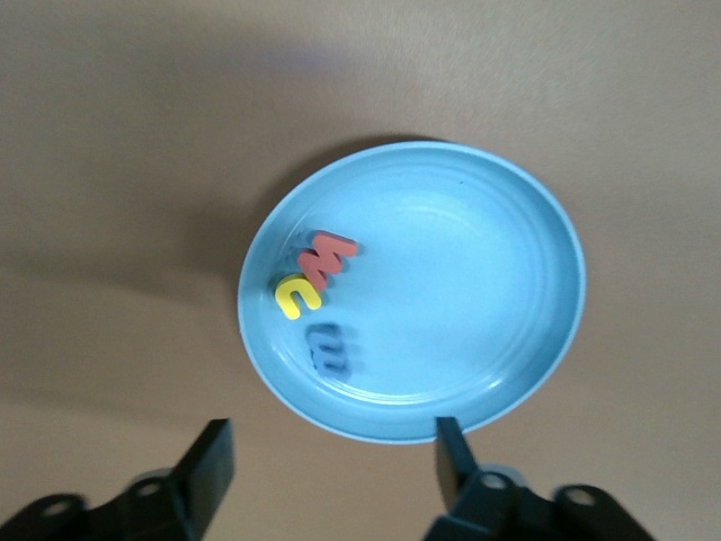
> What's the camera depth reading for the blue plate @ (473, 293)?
266 mm.
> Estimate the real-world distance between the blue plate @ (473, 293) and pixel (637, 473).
234 mm.
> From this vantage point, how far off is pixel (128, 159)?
227 mm.
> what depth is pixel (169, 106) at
217 mm.
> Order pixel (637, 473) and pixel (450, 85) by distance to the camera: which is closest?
Pixel (450, 85).
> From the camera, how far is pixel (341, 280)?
257 mm.
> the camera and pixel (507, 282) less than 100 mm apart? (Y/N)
N.
